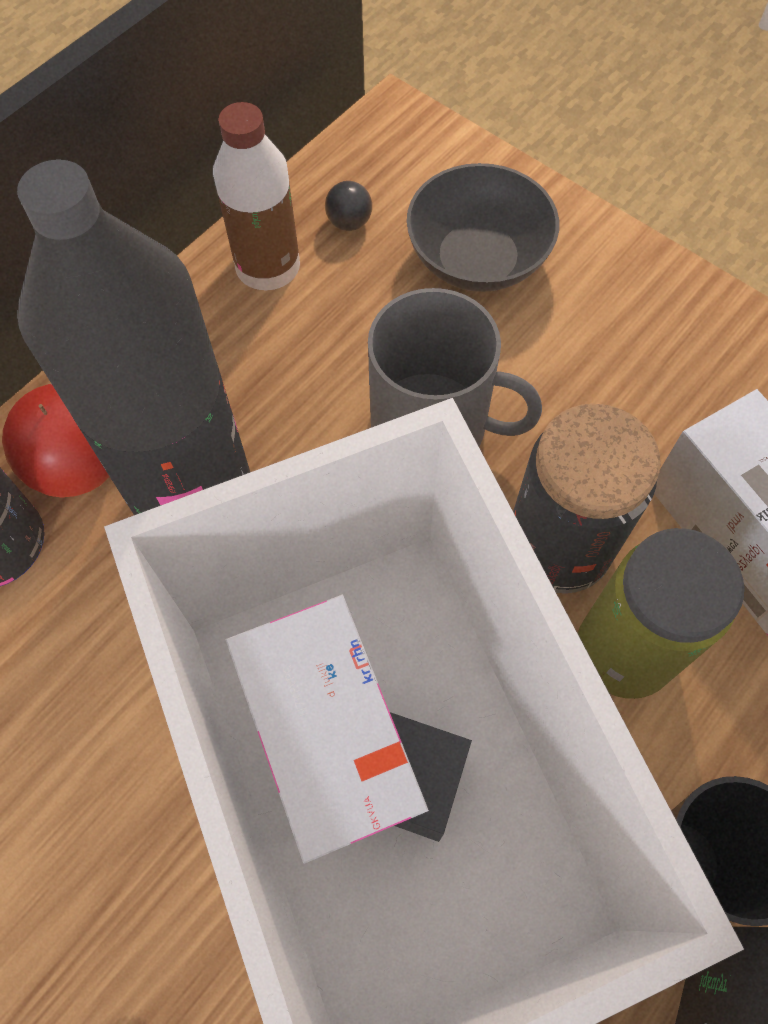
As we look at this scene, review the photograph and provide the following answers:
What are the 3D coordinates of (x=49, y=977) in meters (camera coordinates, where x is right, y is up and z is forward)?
(-0.199, -0.277, 0.537)

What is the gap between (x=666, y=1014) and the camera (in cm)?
52.8

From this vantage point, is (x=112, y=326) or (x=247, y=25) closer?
(x=112, y=326)

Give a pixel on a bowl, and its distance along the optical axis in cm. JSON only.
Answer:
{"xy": [482, 226], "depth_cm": 76.5}

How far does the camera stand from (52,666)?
2.018ft

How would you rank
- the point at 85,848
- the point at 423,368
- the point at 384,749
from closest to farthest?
the point at 384,749 → the point at 85,848 → the point at 423,368

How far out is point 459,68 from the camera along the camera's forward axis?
71.32 inches

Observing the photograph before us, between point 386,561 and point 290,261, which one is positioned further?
point 290,261

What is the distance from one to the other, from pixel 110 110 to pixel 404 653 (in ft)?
1.476

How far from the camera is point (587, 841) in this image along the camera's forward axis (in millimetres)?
536

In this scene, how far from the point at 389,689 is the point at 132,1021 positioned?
0.807ft

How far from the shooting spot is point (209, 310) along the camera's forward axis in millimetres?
736

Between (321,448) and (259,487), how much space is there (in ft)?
0.131

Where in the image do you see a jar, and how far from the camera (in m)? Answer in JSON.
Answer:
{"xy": [661, 611], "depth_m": 0.481}

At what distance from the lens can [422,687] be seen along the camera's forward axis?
60.5cm

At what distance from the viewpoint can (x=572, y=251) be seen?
759 mm

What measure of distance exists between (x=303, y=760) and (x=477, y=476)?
17.3 centimetres

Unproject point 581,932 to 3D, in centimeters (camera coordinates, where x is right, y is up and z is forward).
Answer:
(11.9, -25.3, 54.3)

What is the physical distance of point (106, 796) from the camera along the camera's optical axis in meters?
0.580
